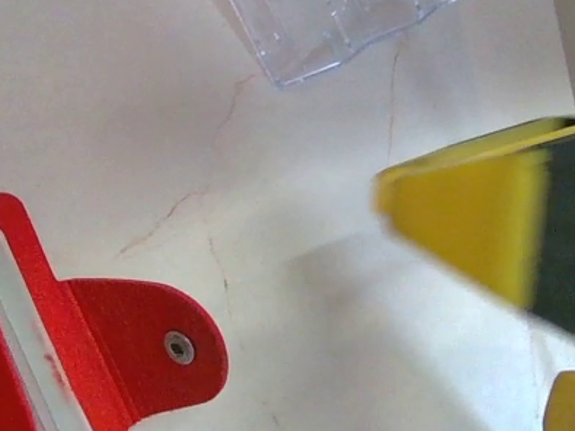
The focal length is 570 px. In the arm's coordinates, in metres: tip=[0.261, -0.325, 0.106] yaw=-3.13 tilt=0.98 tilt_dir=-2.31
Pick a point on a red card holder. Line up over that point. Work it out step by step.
Red card holder: pixel (64, 364)
Where the gripper would land: (47, 371)
Offset right in the image: about 0.005 m
Offset up in the image: about 0.001 m
Image right, in the arm's axes = (cos(yaw), sin(yaw)) = (cos(-3.13), sin(-3.13)) = (-1.000, -0.012)
Image up, in the arm's axes = (-sin(yaw), cos(yaw)) = (0.012, -1.000)
Move = offset right * image right + offset up * image up = 0.005 * (-1.000, -0.012) + 0.001 * (0.012, -1.000) = (-0.005, -0.001) m
Target = tip + move = (0.261, -0.325) + (-0.005, -0.001) = (0.256, -0.326) m
Distance to move = sqrt((-0.005)^2 + (-0.001)^2) = 0.005 m
Lined up before the move (within 0.02 m)? 0.005 < 0.02, so yes
